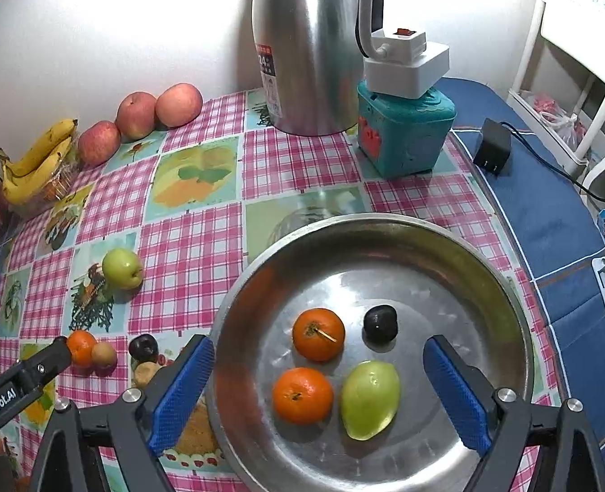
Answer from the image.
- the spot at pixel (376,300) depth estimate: 206 millimeters
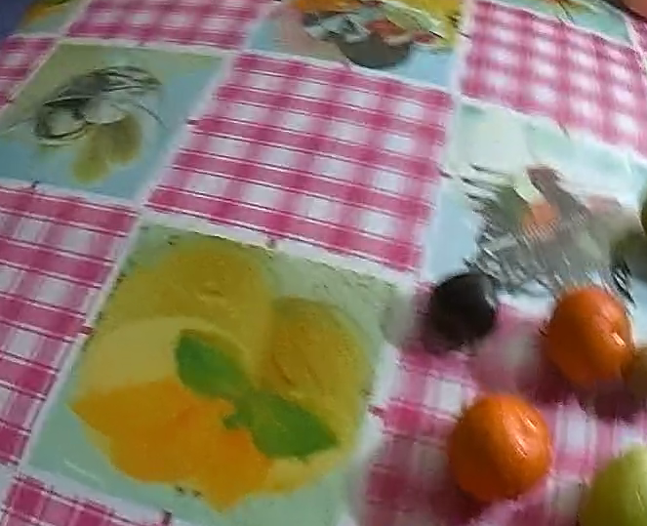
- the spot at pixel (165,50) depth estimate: 325 millimeters
